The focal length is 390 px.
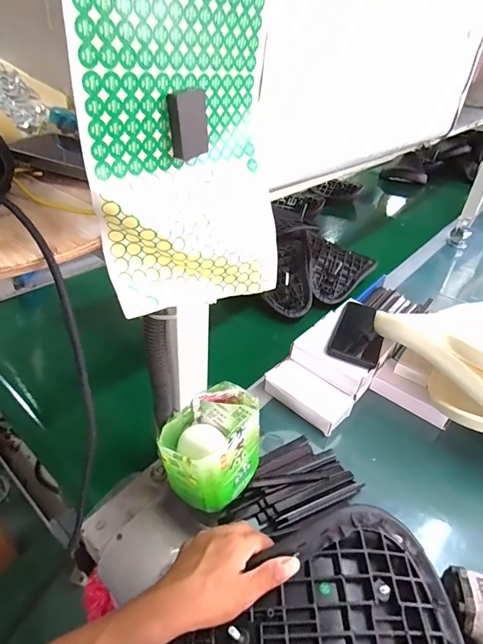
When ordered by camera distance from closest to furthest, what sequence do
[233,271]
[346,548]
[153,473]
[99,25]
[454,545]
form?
[99,25]
[233,271]
[346,548]
[153,473]
[454,545]

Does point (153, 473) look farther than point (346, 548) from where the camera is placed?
Yes

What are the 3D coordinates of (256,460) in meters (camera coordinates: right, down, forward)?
(0.018, 0.159, 0.449)

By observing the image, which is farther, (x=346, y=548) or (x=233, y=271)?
(x=346, y=548)

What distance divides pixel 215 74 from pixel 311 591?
1.402 ft

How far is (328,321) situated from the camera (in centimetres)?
68.7

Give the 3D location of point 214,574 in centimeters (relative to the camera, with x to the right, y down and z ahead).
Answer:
(-2.3, 20.9, 32.4)

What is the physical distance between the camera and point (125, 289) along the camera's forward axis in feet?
0.947

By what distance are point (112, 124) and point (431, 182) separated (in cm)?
253.7

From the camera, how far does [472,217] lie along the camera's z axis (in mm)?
1389

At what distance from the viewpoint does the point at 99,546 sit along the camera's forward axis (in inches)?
16.74

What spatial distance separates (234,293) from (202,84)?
0.530 ft

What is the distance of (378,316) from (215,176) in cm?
39.6

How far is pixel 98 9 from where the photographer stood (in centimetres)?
19.6

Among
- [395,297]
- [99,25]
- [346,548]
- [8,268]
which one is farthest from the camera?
[395,297]

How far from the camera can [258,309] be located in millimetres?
813

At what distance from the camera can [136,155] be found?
0.812 ft

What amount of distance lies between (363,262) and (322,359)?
0.424 m

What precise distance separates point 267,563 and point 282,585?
0.027 m

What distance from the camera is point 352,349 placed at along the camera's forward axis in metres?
1.038

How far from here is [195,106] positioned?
252 mm

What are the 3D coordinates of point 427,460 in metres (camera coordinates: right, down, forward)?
(0.306, 0.228, 0.641)

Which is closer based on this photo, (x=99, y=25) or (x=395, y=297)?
(x=99, y=25)
